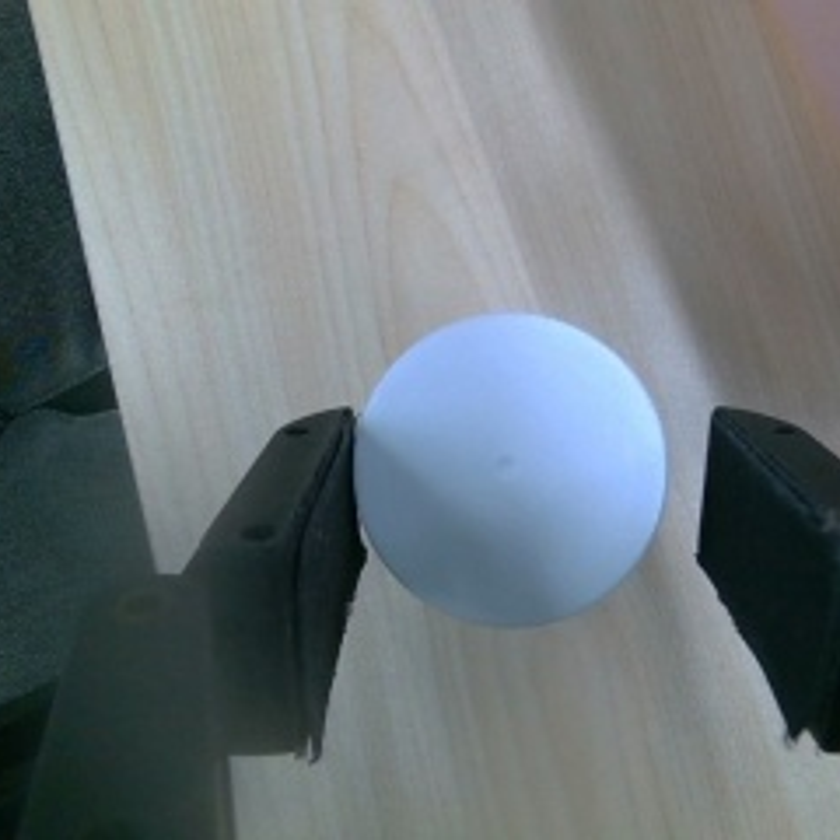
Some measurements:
Set the gripper width for the white ball: how wide is it?
I'd estimate 3.6 centimetres.
Tell me the distance from the camera to the white ball.
Somewhere near 8.9 centimetres.
